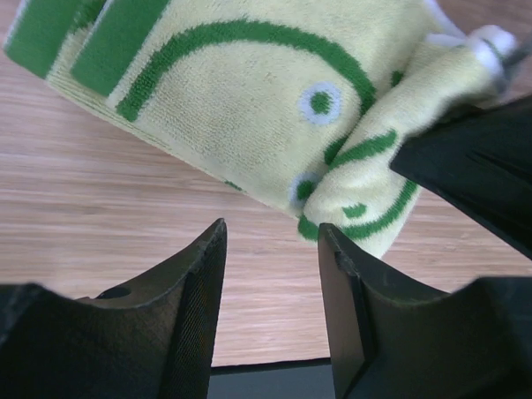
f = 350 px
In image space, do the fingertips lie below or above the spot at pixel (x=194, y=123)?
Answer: below
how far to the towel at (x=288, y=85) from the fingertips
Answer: 65 mm
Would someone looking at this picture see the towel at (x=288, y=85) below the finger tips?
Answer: no
